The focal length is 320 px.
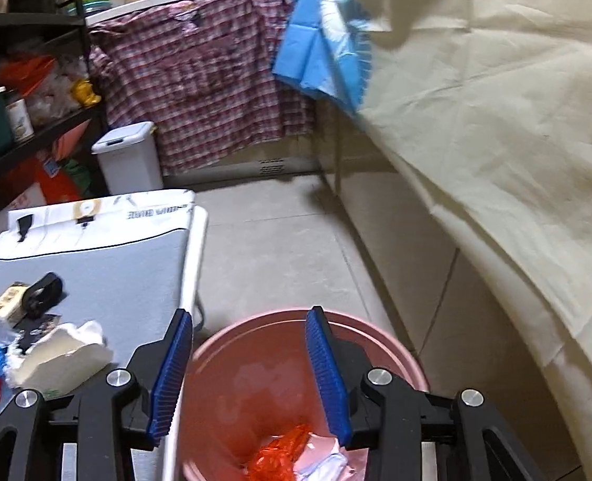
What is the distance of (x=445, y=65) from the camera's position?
255 mm

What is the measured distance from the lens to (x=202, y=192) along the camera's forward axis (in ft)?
4.169

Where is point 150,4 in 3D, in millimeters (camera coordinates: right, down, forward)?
(-489, -867, 846)

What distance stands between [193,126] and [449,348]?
1109mm

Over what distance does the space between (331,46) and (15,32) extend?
891mm

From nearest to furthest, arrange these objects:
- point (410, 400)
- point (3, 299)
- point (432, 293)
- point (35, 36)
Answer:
point (410, 400)
point (3, 299)
point (432, 293)
point (35, 36)

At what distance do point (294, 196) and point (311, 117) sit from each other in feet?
1.013

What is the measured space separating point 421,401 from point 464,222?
0.716 feet

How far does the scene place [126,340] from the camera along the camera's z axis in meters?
0.282

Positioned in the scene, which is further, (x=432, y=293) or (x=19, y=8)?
(x=19, y=8)

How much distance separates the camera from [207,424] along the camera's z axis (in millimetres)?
323

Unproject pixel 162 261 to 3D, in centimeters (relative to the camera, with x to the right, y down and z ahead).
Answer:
(-17.0, 2.7, 38.8)

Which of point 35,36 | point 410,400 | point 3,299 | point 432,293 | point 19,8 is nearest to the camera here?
point 410,400

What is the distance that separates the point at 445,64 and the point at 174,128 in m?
1.077

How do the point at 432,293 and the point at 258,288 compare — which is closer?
the point at 432,293

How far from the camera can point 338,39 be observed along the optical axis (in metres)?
0.508

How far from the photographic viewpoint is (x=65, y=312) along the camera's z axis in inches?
12.46

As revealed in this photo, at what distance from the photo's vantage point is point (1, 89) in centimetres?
45.7

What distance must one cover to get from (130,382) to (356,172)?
0.746 meters

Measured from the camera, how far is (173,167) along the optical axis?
1180 millimetres

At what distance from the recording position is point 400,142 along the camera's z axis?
354mm

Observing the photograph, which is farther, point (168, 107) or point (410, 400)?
point (168, 107)

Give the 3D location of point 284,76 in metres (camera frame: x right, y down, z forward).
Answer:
(-0.020, -0.445, 0.796)
